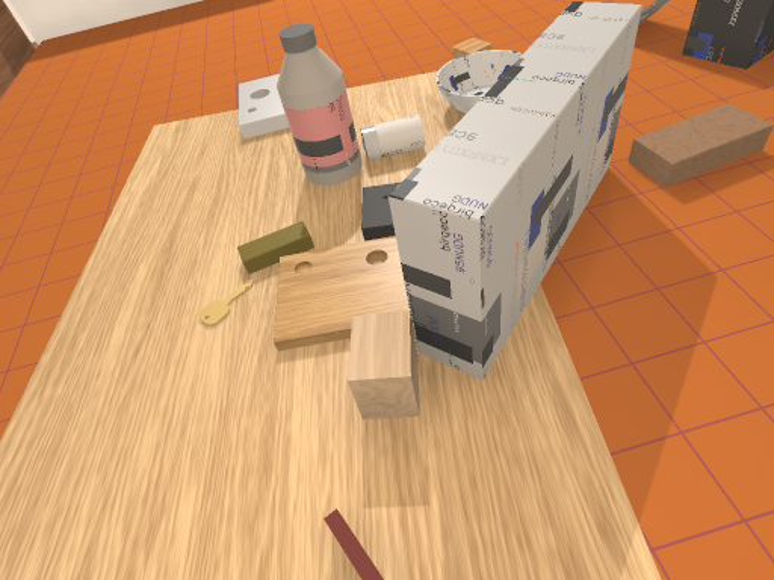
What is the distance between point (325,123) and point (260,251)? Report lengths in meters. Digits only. 0.134
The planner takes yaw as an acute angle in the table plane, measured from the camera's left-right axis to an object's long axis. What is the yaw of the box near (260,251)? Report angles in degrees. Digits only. 24
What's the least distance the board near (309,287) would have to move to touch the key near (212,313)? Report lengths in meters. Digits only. 0.024
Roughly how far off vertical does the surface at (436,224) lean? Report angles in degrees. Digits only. 0
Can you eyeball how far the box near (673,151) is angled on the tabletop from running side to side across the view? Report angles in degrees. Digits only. 21
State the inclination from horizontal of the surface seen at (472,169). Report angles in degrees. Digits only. 0
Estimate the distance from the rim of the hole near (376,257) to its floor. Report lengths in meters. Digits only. 0.007
